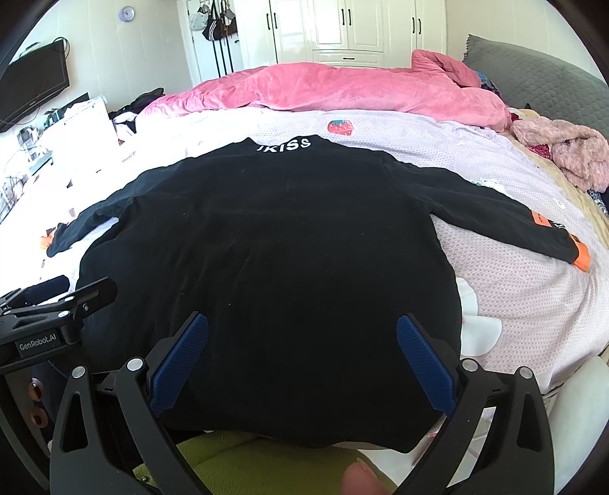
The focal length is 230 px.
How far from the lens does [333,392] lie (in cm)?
13.4

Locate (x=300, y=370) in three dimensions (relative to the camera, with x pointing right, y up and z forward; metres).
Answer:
(-0.002, -0.083, 0.147)

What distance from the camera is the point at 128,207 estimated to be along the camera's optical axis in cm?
27.8

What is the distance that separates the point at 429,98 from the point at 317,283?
0.603 metres

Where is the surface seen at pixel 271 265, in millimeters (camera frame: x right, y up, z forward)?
(-28, -14, 206)

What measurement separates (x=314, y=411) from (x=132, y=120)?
6.933 ft

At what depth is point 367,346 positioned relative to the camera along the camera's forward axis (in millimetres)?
152

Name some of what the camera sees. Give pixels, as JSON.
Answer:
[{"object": "bedsheet", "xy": [514, 289]}]

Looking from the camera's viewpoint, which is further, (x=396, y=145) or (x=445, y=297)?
(x=396, y=145)

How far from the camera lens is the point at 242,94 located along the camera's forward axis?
2.091 feet

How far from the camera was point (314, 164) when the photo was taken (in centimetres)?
32.8

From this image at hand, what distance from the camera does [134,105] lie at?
1.460 m

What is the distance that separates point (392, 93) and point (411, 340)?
0.600 metres

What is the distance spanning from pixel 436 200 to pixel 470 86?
1157mm

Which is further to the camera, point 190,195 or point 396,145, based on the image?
point 396,145

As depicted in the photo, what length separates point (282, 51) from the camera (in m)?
1.896

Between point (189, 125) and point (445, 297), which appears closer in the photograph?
point (445, 297)

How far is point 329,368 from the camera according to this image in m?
0.146
